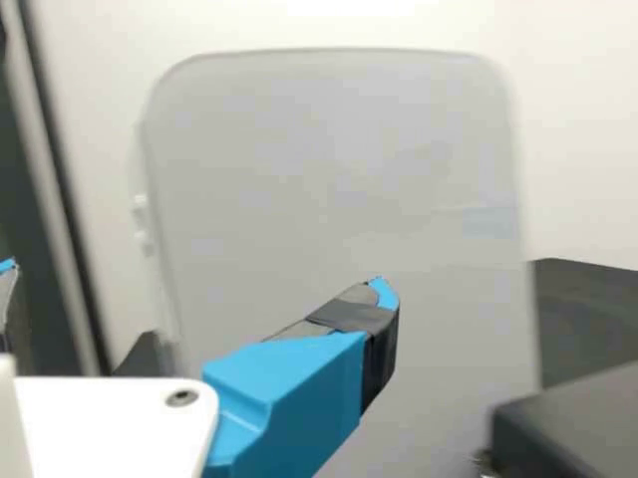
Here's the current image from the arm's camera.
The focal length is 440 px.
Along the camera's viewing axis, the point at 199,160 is 0.247 m out.
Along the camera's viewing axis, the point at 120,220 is 1.152 m out.
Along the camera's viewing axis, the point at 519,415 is 0.288 m out.
